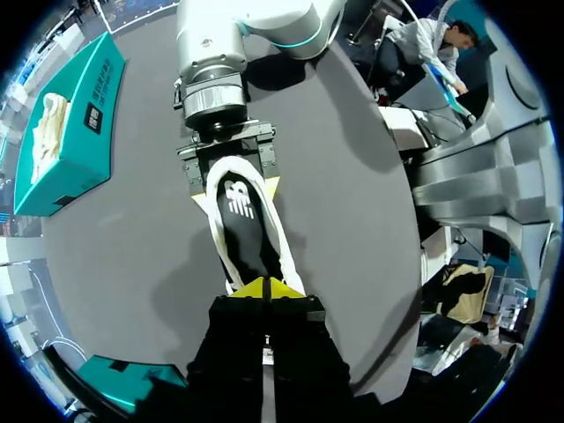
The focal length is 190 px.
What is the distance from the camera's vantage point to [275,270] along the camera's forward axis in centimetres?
25.9

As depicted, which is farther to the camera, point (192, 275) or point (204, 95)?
point (192, 275)

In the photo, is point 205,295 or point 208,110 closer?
point 208,110

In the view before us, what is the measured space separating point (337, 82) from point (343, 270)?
0.412 m

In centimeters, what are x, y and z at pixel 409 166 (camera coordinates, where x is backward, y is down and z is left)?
(-66.7, -19.8, -60.0)

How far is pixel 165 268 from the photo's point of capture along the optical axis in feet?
0.858

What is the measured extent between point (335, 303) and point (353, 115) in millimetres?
386

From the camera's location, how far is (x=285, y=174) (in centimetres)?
30.6

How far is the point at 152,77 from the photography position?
273mm

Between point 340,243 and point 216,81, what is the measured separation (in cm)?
30.8

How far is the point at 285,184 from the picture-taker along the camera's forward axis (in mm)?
305

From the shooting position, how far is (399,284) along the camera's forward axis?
13.07 inches

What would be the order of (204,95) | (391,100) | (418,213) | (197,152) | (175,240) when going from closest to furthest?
(204,95), (197,152), (175,240), (418,213), (391,100)

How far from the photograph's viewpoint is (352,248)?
31.7 centimetres

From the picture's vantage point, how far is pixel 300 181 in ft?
1.014

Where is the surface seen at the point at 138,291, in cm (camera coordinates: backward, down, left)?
(-24.7, 14.5, 24.8)

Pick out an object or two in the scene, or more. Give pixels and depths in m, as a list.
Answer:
- dark insole (243, 228): 0.251 m

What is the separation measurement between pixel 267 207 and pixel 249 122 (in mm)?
109
